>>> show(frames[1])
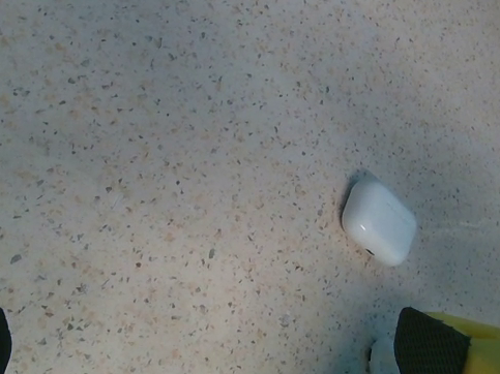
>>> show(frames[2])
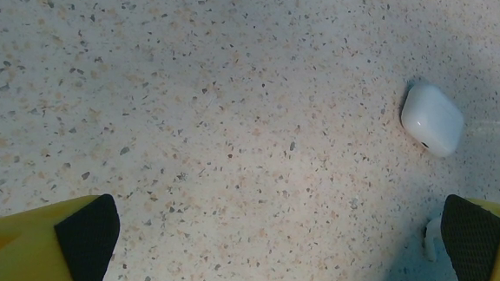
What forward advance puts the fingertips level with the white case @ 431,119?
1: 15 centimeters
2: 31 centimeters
1
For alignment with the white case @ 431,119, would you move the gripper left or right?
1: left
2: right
2
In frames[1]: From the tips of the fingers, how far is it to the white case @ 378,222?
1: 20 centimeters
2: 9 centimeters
1
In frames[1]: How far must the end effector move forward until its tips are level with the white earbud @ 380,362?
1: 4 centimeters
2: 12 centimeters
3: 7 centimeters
2
